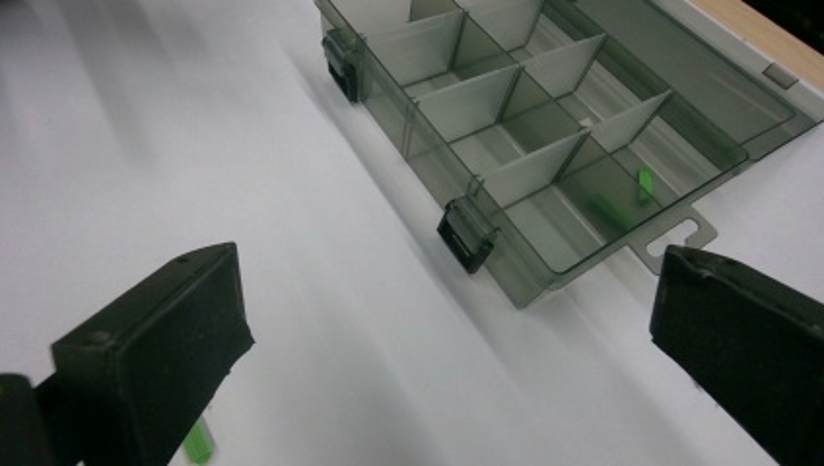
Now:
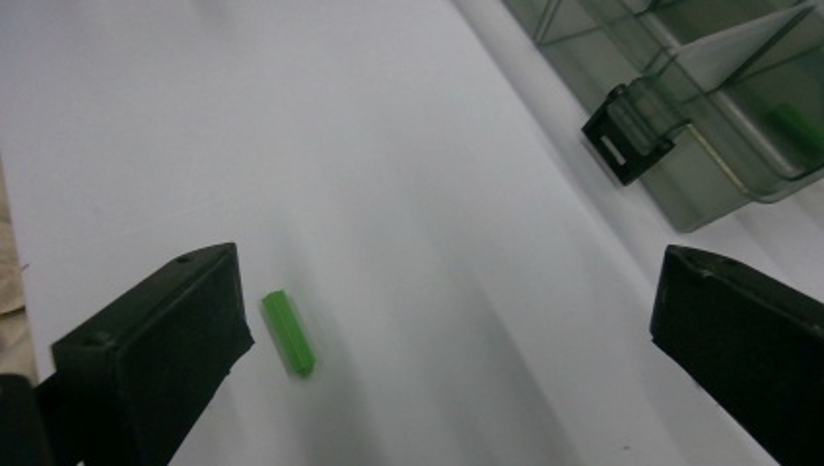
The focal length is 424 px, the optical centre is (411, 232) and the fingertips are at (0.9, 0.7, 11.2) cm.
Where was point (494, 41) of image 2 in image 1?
[371, 157]
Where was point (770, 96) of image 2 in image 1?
[590, 187]
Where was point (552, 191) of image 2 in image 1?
[415, 282]
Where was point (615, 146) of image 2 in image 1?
[461, 243]
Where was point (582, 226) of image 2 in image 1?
[439, 310]
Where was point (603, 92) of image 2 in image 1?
[443, 203]
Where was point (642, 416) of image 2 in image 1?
out of view
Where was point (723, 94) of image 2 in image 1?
[555, 188]
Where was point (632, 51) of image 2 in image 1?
[456, 174]
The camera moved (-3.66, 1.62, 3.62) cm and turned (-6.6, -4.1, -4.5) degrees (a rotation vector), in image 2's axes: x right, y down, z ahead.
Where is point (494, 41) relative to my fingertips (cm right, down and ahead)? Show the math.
Match in image 1: (371, 157)
Lens distortion: small
Without the rotation = (371, 157) rotated by (6.6, 4.1, 4.5) degrees = (409, 104)
Parallax in x = 409 - 494 = -85 px
Pixels from centre = 409 - 411 = -2 px
Depth = (focal length * move right - pixels from centre * move ahead) / parallax = (424 * (-3.66) - (-2) * 3.62) / (-85) = (-1551.84 - (-7.24)) / (-85) = -1544.6 / (-85) = 18.2 cm
Right of the camera = (x - centre x) * depth / focal length = (494 - 411) * 18.2 / 424 = 3.6 cm
Down from the camera = (y - centre y) * depth / focal length = (41 - 232) * 18.2 / 424 = -8.2 cm
From the fingertips = (right, down, depth) - fingertips = (3.6, -8.2, 18.2) - (0.9, 0.7, 11.2) = (2.7, -8.9, 7.0) cm
Between the fingers? no
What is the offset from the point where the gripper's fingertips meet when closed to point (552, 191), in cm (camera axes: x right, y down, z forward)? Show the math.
Match in image 1: (415, 282)
Lens distortion: small
Without the rotation = (415, 282) rotated by (6.6, 4.1, 4.5) degrees = (443, 234)
Parallax in x = 443 - 552 = -109 px
Pixels from centre = 443 - 411 = 32 px
Depth = (focal length * move right - pixels from centre * move ahead) / parallax = (424 * (-3.66) - 32 * 3.62) / (-109) = (-1551.84 - 115.84) / (-109) = -1667.68 / (-109) = 15.3 cm
Right of the camera = (x - centre x) * depth / focal length = (552 - 411) * 15.3 / 424 = 5.1 cm
Down from the camera = (y - centre y) * depth / focal length = (191 - 232) * 15.3 / 424 = -1.5 cm
From the fingertips = (right, down, depth) - fingertips = (5.1, -1.5, 15.3) - (0.9, 0.7, 11.2) = (4.2, -2.2, 4.1) cm
Between the fingers? no
